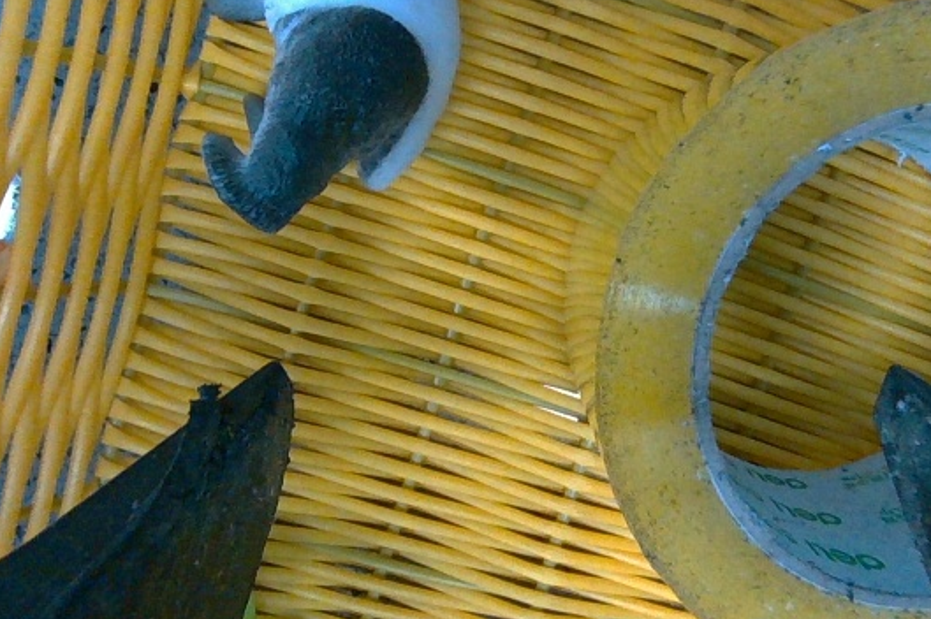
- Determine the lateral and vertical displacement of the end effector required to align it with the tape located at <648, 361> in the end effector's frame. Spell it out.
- Right: nine millimetres and up: three millimetres
